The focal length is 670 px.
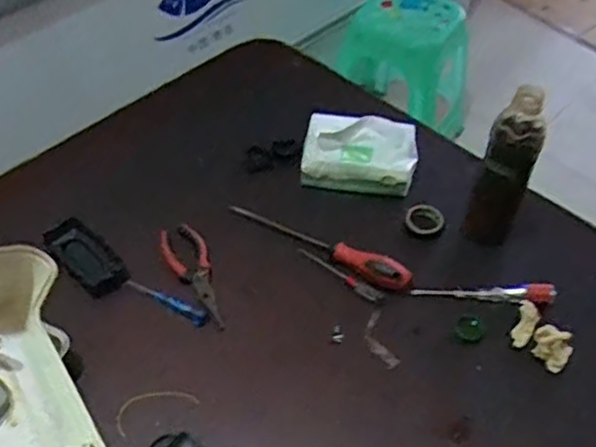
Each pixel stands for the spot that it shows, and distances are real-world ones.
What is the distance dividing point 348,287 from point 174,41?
966mm

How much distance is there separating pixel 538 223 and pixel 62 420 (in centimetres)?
61.5

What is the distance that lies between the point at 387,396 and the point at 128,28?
104.6 cm

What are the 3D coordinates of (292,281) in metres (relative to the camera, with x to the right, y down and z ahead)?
(-0.007, 0.070, 0.808)

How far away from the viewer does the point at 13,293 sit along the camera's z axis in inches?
15.61

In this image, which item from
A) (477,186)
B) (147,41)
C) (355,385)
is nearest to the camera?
(355,385)

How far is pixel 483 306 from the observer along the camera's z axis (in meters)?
0.772

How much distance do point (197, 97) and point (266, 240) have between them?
0.248 m

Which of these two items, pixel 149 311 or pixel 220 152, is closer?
pixel 149 311

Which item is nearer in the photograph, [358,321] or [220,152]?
[358,321]

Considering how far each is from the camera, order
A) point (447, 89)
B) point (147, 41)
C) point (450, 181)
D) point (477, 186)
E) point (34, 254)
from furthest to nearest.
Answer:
1. point (447, 89)
2. point (147, 41)
3. point (450, 181)
4. point (477, 186)
5. point (34, 254)

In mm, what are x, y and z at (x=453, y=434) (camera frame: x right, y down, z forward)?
(162, 220, 691)

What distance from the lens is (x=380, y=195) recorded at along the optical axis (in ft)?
2.916

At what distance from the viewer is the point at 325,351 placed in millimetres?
749

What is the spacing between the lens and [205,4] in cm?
154.7

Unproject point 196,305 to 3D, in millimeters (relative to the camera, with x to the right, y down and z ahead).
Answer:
(-115, 94, 766)

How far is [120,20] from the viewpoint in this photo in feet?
4.645

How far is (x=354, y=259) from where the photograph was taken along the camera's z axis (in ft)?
2.590

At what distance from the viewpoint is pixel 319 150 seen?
2.850 feet

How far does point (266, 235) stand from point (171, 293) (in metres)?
0.143

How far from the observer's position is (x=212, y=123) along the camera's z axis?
0.950 m

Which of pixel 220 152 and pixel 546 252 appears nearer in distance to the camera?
pixel 546 252

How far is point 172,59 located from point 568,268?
3.394 feet
